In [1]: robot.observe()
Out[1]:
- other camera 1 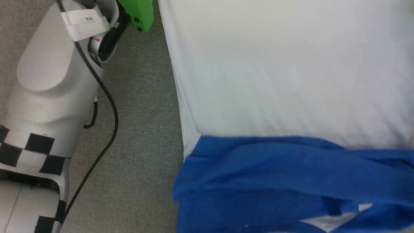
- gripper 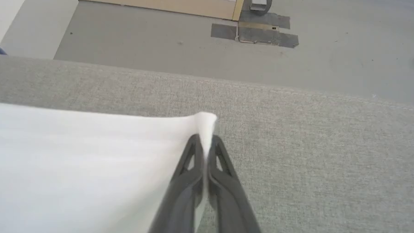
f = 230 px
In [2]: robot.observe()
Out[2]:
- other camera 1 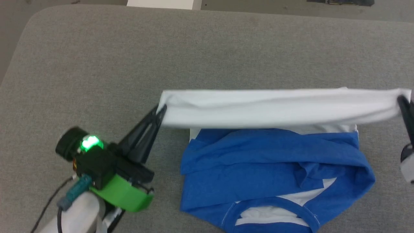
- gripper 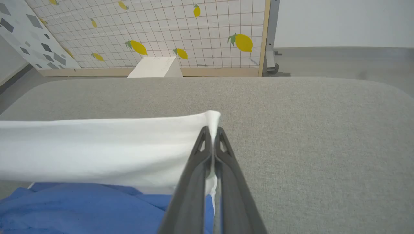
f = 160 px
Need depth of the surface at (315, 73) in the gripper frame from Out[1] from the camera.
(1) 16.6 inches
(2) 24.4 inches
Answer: (2)
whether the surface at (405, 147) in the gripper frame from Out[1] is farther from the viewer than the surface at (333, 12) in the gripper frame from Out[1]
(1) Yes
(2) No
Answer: (2)
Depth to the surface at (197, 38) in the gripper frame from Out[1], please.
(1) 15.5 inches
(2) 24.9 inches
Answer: (2)
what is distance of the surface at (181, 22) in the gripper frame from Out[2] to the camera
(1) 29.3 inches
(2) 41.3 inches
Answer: (1)
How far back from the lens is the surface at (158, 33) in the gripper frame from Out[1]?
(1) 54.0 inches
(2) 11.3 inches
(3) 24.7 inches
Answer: (3)
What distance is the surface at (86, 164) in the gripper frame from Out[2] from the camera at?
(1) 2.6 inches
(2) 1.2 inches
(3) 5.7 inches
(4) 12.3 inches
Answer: (3)
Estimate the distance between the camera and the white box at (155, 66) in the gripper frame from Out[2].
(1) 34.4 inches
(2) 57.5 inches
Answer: (1)
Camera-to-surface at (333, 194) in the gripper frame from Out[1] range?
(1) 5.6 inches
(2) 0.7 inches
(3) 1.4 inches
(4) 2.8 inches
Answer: (1)
